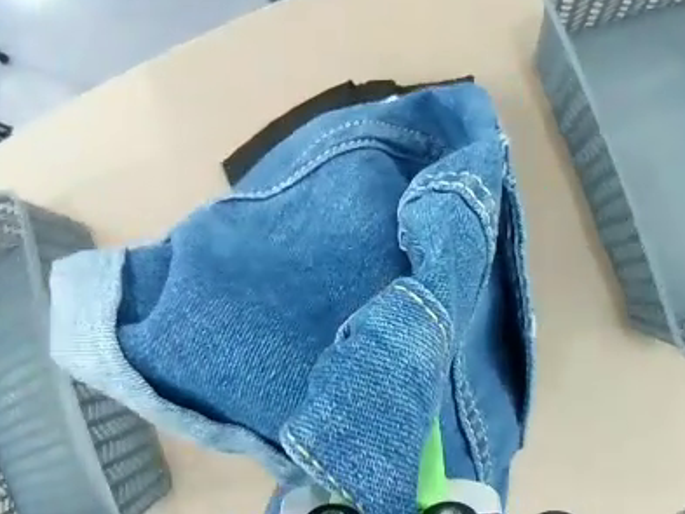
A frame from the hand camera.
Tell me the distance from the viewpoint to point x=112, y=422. 49.5 cm
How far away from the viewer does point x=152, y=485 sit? 52.4 cm
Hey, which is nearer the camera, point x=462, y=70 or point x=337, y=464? point x=337, y=464
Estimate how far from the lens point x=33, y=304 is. 58.8 cm
